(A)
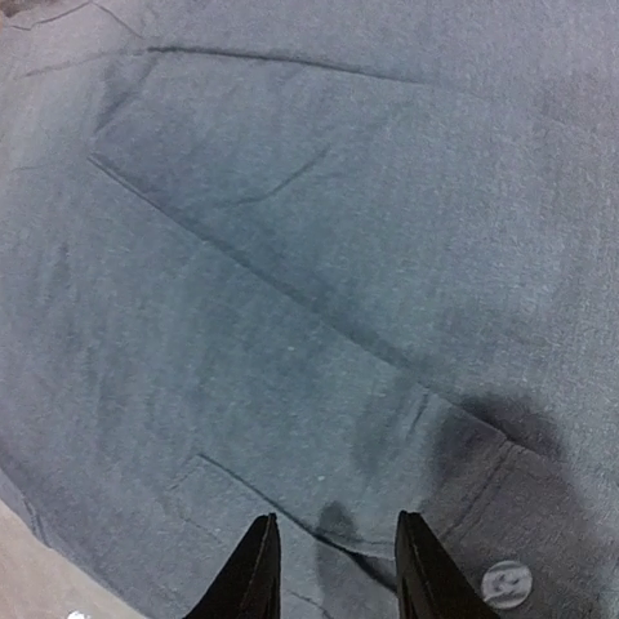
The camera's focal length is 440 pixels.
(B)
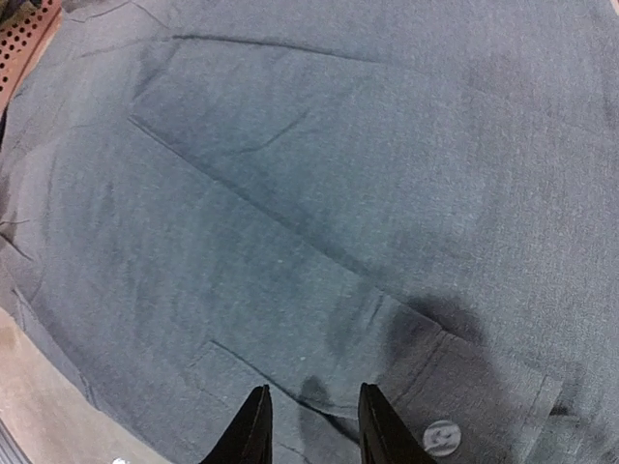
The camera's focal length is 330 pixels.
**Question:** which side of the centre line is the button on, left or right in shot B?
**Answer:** Right.

